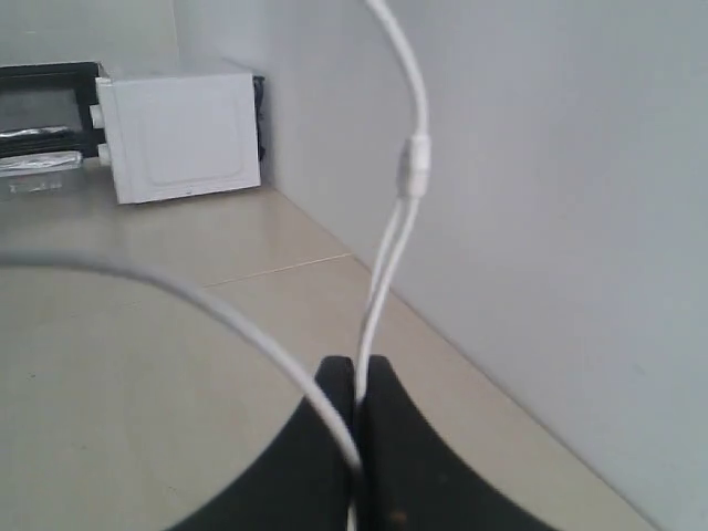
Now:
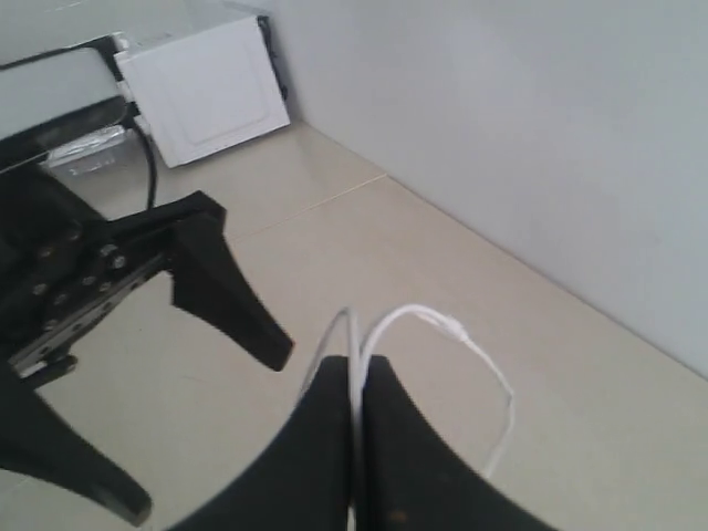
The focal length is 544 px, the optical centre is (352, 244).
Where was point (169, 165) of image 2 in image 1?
[121, 201]
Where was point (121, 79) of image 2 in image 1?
[95, 102]
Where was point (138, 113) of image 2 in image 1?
[104, 141]
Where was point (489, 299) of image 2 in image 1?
[447, 407]
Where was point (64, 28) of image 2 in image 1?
[48, 47]
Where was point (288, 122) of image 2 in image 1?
[258, 183]
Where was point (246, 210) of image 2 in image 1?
[194, 262]
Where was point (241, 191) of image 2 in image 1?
[194, 242]
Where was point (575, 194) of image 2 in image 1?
[560, 309]
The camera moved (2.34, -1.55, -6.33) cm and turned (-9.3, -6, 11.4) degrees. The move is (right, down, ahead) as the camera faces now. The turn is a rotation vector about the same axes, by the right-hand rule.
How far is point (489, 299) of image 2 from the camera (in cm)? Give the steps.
In image 1: (447, 407)
Lens distortion: small
With the camera's turn undone = (447, 407) rotated by (9.3, 6, -11.4) degrees = (525, 291)
Disparity in x = 525 − 489 = 36 px
Pixels from centre = 525 − 352 = 173 px
Depth = (focal length × move right − pixels from centre × move ahead) / disparity = (544 × 2.34 − 173 × (-6.33)) / 36 = (1272.96 − (-1095.09)) / 36 = 2368.05 / 36 = 65.8 cm
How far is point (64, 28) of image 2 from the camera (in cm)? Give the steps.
In image 1: (48, 47)
Lens distortion: small
With the camera's turn undone = (48, 47) rotated by (9.3, 6, -11.4) degrees = (61, 16)
Disparity in y = 16 − 28 = -12 px
Pixels from centre = 16 − 244 = -228 px
Depth = (focal length × move down − pixels from centre × move ahead) / disparity = (544 × (-1.55) − (-228) × (-6.33)) / (-12) = (-843.2 − 1443.24) / (-12) = -2286.44 / (-12) = 190.5 cm
